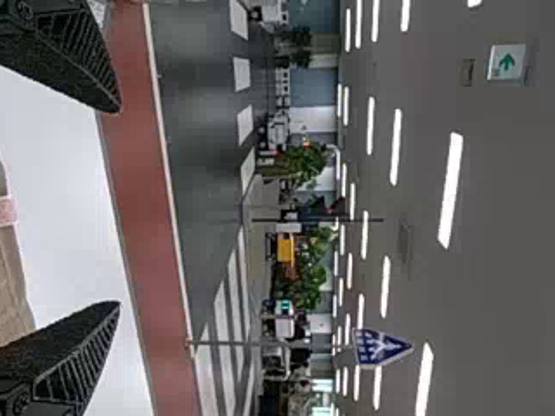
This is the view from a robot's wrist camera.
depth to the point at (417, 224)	5.3 meters.
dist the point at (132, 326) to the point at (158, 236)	2.5 meters.
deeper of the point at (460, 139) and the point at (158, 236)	The point at (460, 139).
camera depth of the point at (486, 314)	3.3 meters.
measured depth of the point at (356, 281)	10.0 meters.
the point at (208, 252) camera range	4.4 meters.
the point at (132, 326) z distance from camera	0.6 meters.
